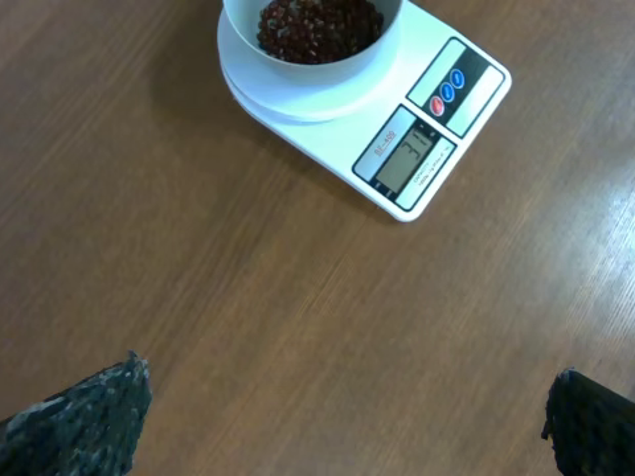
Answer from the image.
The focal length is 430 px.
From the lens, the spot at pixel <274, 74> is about 31.5 centimeters away.
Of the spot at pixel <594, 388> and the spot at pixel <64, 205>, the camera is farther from the spot at pixel <64, 205>.
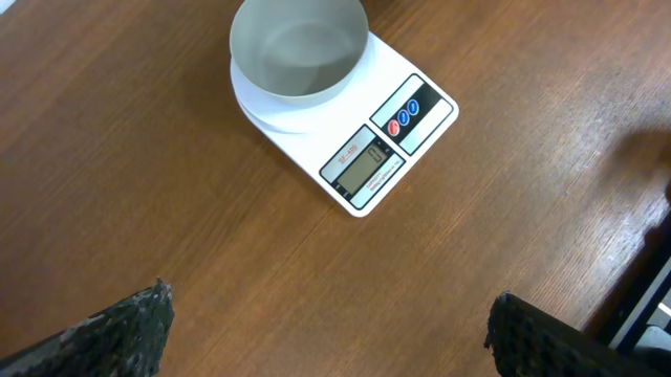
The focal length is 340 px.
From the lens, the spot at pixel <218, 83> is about 38.2 centimeters away.
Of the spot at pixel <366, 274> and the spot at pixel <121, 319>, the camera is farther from the spot at pixel <366, 274>.
